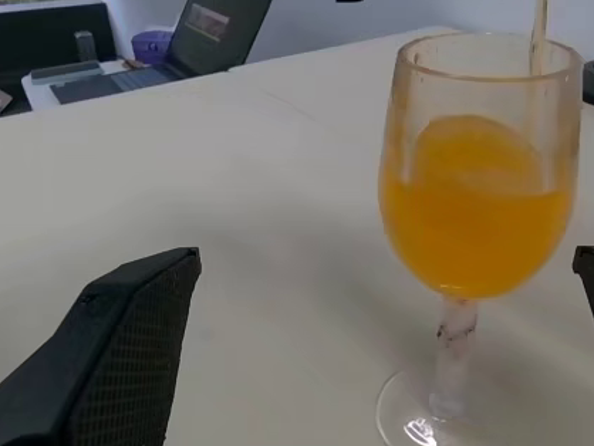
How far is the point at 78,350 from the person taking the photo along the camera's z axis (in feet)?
0.222

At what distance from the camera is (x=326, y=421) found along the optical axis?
26.9 centimetres

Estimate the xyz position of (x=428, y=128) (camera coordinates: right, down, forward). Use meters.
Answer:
(0.043, -0.031, 0.179)

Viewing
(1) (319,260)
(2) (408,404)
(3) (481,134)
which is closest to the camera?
(3) (481,134)

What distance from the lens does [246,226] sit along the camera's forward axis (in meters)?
0.416

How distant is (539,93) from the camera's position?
165 mm

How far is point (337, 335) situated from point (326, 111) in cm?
34.6

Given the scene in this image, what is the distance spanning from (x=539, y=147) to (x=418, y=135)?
38mm

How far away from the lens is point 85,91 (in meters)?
1.045

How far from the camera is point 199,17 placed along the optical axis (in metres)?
1.188

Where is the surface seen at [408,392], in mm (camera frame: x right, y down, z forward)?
(56, 85, 279)

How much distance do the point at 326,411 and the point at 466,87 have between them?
0.573 ft

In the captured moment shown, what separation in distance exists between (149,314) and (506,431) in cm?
22.9

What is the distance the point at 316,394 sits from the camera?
283 mm

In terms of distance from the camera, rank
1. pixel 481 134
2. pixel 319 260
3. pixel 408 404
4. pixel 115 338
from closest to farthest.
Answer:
1. pixel 115 338
2. pixel 481 134
3. pixel 408 404
4. pixel 319 260

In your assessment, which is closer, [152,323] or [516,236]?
[152,323]

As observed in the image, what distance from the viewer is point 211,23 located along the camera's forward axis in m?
1.159

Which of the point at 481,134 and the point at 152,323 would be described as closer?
the point at 152,323

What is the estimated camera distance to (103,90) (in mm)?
1055

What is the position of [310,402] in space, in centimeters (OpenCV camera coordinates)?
(0.7, 8.9, 27.8)

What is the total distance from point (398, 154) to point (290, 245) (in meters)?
0.208

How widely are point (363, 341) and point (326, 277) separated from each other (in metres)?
0.061

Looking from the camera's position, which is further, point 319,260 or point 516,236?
point 319,260
